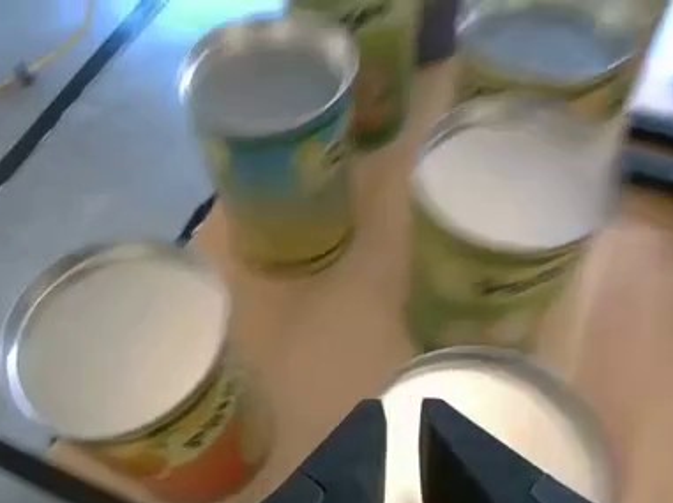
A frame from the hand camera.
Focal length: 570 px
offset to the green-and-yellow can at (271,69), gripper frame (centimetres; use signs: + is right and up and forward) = [-4.0, 7.3, 15.2]
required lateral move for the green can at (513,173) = right
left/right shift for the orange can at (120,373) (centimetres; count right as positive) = -7.5
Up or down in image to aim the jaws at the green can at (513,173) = up
